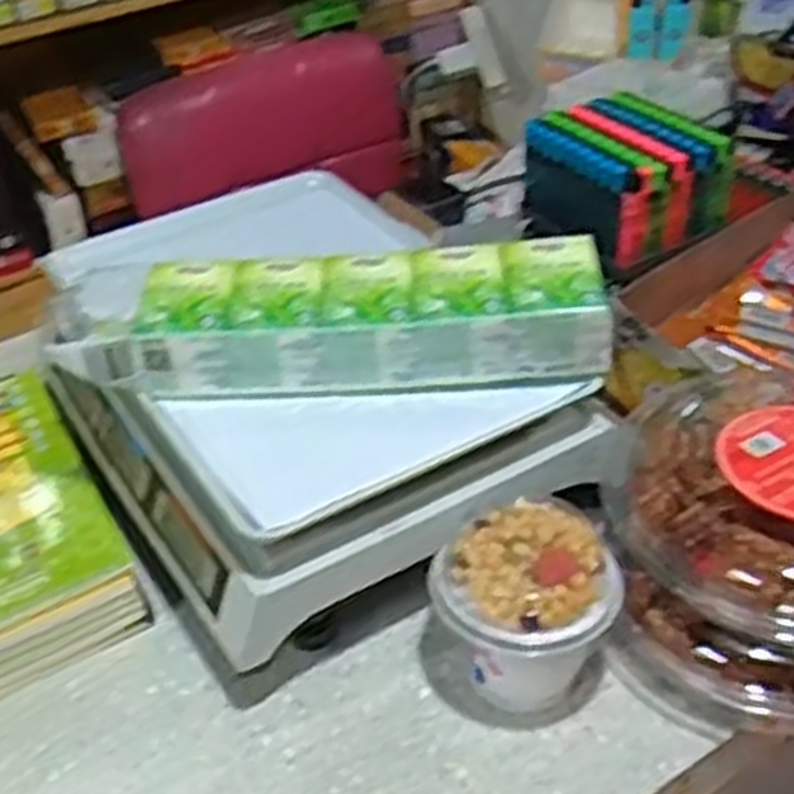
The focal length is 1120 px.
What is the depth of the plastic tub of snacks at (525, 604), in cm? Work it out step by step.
Edges: (469, 521), (566, 699)
Actual size ≈ 10.6 cm
Apparent size = √((566 - 469)² + (699 - 521)²) = 203 px
Distance from the camera = focal length · actual size / apparent size = 1120 · 10.6 / 203 = 58.5 cm
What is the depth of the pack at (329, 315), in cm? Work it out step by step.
Edges: (46, 347), (612, 312)
Actual size ≈ 33.0 cm
Apparent size = √((612 - 46)² + (347 - 312)²) = 567 px
Distance from the camera = focal length · actual size / apparent size = 1120 · 33.0 / 567 = 65.2 cm
